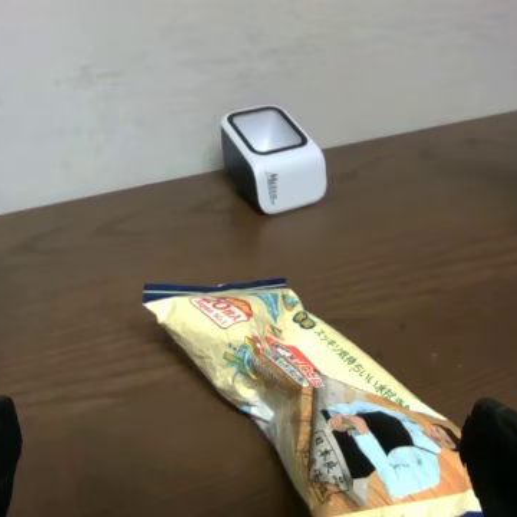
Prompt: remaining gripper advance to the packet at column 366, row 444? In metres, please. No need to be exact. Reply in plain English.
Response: To be level with the packet at column 366, row 444, the gripper must still advance 0.08 m.

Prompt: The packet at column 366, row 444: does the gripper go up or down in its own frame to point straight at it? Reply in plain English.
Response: In the gripper's frame, the vertical direction toward the packet at column 366, row 444 is down.

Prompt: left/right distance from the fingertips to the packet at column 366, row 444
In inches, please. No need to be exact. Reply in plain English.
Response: Measured sideways from the fingers, the position of the packet at column 366, row 444 is 2 in to the right.

